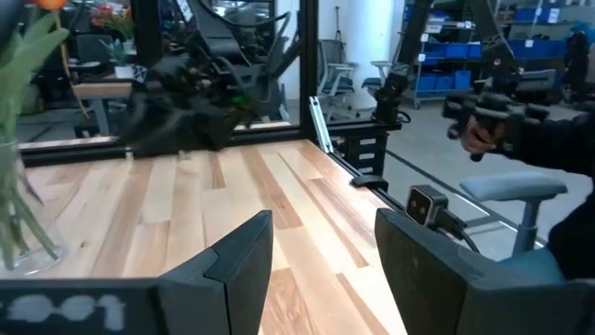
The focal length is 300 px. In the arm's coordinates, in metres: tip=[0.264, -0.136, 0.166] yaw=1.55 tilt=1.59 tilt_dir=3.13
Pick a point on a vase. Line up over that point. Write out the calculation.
Vase: at (32, 242)
Going straight down, the gripper lands: below the picture
Error right in the picture ≈ -0.306 m
Error up in the picture ≈ 0.187 m
Picture right, in the arm's axes = (cos(yaw), sin(yaw)) = (cos(1.55), sin(1.55)) = (0.021, 1.000)
Picture up, in the arm's axes = (-sin(yaw), cos(yaw)) = (-1.000, 0.021)
Move = error right × picture right + error up × picture up = -0.306 × (0.021, 1.000) + 0.187 × (-1.000, 0.021) = (-0.193, -0.302) m
Goal = tip + move = (0.264, -0.136) + (-0.193, -0.302) = (0.071, -0.438) m
Distance to move = √((-0.193)² + (-0.302)²) = 0.358 m
Lined up before moving (within 0.02 m)? 0.358 ≥ 0.02, so no
